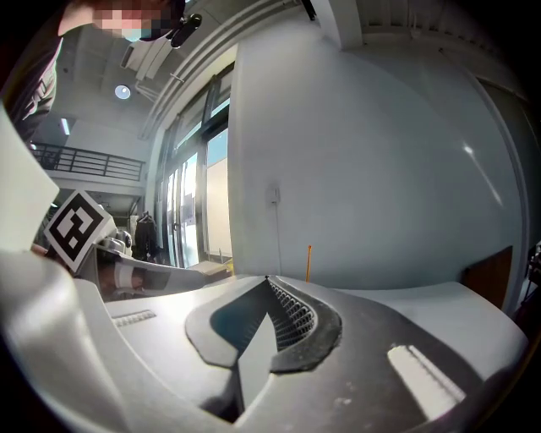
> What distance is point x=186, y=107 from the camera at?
Point x=186, y=107 lies at roughly 275 cm from the camera.
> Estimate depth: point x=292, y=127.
The z-distance from the camera to point x=292, y=127 is 72 cm.
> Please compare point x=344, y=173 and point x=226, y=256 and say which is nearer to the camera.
Between point x=344, y=173 and point x=226, y=256, the one that comes first in depth is point x=344, y=173.
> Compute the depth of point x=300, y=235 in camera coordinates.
The depth of point x=300, y=235 is 69 cm.
